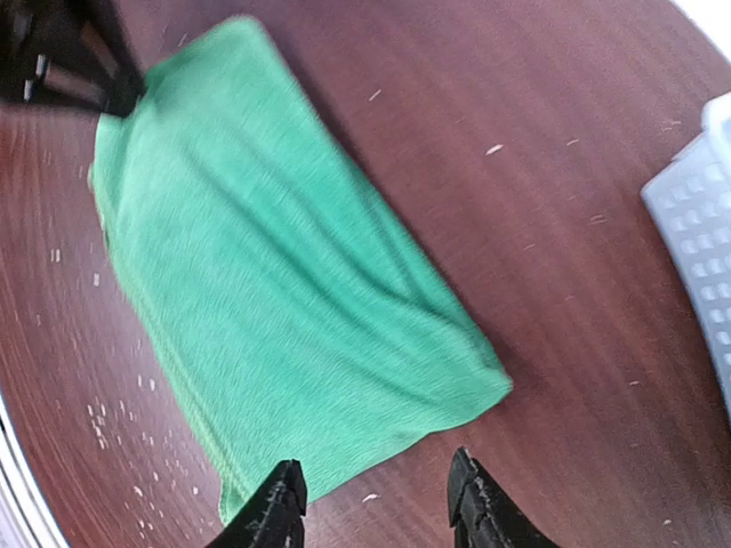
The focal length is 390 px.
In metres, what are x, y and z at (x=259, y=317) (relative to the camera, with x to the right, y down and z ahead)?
(-0.056, 0.023, 0.188)

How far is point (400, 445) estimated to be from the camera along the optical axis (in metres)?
0.17

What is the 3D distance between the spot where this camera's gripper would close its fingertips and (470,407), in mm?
83

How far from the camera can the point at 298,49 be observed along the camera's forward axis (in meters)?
0.23

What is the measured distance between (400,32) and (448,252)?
0.519ft

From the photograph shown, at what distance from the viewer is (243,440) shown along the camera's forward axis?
17.4 cm

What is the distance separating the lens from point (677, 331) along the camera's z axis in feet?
0.60

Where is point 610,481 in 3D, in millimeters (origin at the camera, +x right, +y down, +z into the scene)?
(139, 121, 172)

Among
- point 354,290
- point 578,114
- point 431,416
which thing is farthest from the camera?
point 578,114

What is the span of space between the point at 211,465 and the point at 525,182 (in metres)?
0.24

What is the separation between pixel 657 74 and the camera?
215 millimetres

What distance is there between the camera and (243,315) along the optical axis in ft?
0.62

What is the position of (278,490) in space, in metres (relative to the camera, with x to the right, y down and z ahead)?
(-0.021, 0.049, 0.076)

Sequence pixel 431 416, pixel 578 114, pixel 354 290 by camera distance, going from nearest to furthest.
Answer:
pixel 431 416 < pixel 354 290 < pixel 578 114

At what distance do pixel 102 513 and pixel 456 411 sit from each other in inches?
9.83

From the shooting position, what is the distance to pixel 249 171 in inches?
7.84

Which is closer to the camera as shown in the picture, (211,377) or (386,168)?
(211,377)

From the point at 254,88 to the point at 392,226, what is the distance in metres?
0.12

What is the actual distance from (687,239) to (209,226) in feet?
0.88

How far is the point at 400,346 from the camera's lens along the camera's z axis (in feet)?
0.58

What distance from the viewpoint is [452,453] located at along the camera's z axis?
0.602 ft

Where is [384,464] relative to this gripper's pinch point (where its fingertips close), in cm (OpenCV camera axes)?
(0.5, 4.6, 9.3)

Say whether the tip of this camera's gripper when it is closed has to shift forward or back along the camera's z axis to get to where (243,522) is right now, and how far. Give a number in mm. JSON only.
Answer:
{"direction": "back", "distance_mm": 30}

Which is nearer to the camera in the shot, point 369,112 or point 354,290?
point 354,290

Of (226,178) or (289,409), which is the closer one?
(289,409)

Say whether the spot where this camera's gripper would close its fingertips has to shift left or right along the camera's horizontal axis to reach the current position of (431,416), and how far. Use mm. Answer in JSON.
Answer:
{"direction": "right", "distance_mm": 25}

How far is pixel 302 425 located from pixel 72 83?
0.712ft
